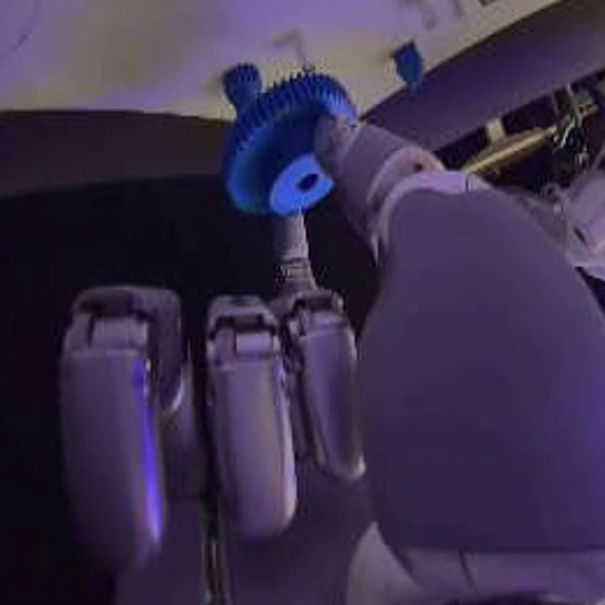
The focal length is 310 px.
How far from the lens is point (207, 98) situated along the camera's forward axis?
17.5 centimetres

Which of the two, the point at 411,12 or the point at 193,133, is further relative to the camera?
the point at 193,133

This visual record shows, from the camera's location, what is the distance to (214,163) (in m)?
0.284

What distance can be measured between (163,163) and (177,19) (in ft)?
0.463

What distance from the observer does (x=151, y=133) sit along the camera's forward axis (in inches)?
7.52

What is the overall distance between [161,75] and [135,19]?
0.039 m

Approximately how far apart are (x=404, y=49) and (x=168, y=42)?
6.33 inches

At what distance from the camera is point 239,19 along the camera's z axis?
125mm

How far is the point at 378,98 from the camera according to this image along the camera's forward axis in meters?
0.265

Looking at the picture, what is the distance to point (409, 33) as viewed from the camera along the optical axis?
0.574 ft

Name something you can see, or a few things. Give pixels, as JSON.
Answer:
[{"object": "gear", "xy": [281, 144]}]

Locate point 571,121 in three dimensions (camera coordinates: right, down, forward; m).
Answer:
(1.111, -0.612, 0.884)

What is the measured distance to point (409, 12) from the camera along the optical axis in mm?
153

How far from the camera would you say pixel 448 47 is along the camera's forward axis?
20.2 cm

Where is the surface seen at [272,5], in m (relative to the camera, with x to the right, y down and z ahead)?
(-0.020, -0.112, 0.123)

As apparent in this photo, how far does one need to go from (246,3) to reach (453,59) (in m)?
0.207
